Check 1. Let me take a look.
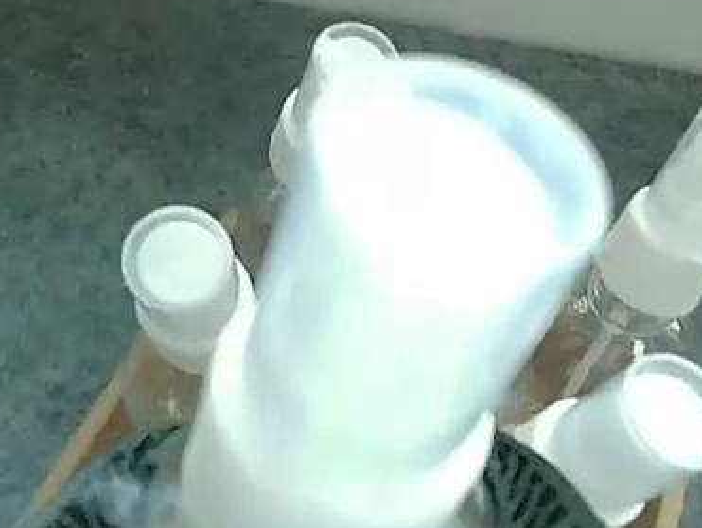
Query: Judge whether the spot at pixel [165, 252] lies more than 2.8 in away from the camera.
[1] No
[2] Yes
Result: [2]
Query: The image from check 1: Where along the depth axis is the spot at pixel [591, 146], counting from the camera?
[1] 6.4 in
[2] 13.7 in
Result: [2]
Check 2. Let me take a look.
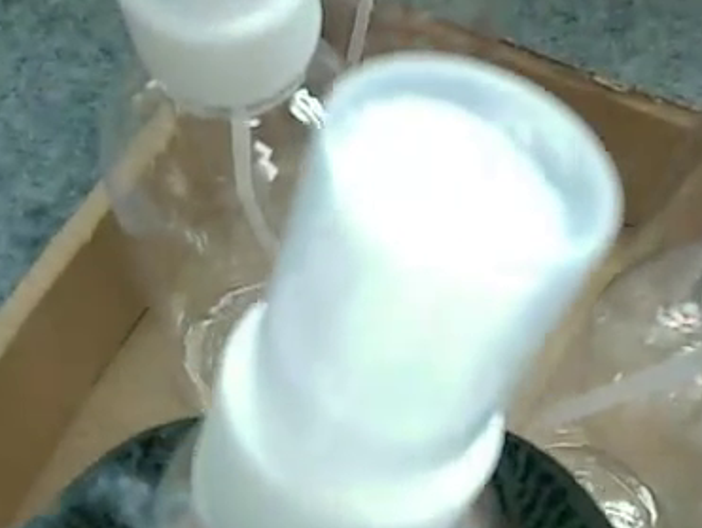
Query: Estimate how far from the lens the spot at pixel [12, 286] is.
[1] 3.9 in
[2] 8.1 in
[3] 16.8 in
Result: [2]
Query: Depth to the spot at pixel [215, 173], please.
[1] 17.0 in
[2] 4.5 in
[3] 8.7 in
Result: [2]
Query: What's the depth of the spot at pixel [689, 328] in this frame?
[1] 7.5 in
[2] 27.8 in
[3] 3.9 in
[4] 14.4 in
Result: [3]
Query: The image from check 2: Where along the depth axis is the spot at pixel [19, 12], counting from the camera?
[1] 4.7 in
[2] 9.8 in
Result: [2]
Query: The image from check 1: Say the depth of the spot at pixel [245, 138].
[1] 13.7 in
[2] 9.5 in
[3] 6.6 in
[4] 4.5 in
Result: [1]
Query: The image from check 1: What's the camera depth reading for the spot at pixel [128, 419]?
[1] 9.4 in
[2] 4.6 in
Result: [1]
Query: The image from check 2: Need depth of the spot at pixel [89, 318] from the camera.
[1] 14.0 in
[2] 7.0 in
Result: [2]
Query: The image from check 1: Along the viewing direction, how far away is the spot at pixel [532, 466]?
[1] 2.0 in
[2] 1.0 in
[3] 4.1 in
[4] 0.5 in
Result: [3]
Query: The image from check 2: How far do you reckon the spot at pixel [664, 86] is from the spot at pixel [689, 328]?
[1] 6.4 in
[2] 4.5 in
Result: [1]
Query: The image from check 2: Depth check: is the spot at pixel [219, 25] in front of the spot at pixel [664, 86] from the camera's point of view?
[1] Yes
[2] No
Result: [1]
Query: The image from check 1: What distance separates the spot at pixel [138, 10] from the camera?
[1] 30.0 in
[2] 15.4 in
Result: [2]
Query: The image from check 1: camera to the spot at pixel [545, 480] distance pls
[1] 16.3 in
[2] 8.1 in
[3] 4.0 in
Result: [3]
